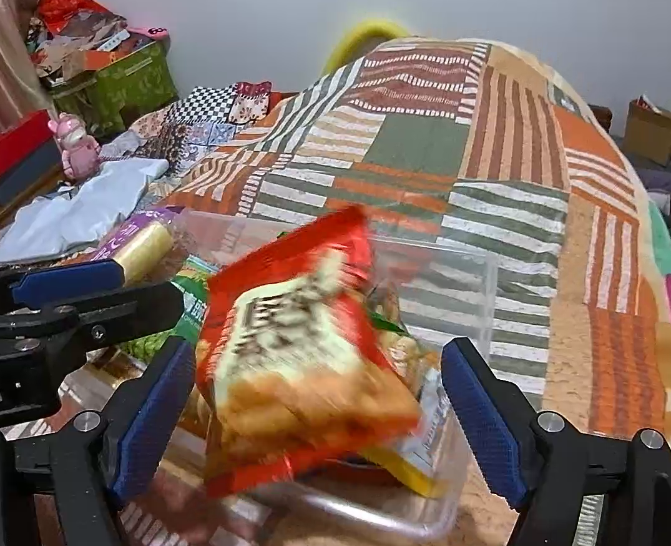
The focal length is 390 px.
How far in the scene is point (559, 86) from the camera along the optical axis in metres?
0.557

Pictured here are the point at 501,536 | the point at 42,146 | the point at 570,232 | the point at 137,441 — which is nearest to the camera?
the point at 137,441

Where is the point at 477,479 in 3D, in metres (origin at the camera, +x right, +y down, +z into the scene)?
(0.080, 0.116, 0.183)

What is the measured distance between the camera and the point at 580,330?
244 millimetres

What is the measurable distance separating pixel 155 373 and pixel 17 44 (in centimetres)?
197.6

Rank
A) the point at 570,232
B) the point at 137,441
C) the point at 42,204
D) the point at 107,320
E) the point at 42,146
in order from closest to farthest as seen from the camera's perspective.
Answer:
the point at 137,441
the point at 107,320
the point at 570,232
the point at 42,204
the point at 42,146

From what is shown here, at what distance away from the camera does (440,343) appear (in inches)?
10.15

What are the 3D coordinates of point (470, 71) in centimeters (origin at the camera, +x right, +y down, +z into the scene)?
(20.5, -29.3, 49.1)

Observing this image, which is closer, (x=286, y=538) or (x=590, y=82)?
(x=286, y=538)

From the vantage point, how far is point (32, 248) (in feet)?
2.052

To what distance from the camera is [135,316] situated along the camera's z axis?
0.119 meters

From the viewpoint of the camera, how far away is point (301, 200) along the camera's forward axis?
1.300ft

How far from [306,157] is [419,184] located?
0.143 m

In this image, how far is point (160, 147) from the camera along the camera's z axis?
3.135 ft

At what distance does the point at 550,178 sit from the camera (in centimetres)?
35.8

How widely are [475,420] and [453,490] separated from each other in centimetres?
5.3

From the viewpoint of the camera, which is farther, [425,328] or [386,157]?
[386,157]

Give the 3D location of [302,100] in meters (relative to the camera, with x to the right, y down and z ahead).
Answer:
(-0.050, -0.269, 0.562)

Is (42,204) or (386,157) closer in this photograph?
(386,157)

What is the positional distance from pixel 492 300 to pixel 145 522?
0.229 meters

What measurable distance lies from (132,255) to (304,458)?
153 mm

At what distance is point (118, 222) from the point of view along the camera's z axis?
0.659 m
